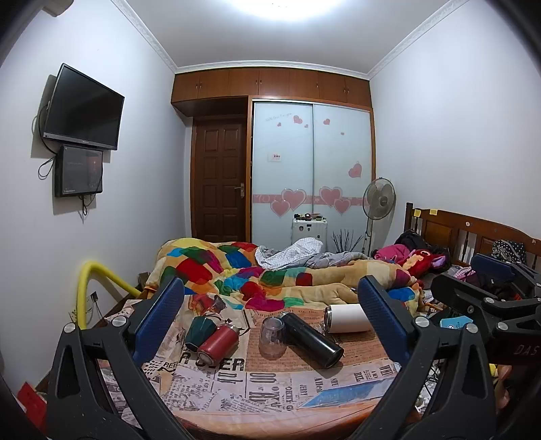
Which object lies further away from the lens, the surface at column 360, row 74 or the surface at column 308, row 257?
the surface at column 360, row 74

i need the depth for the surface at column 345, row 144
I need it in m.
approximately 2.29 metres

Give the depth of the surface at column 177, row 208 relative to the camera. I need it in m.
approximately 2.70 metres

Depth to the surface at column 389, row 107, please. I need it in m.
approximately 1.81 metres

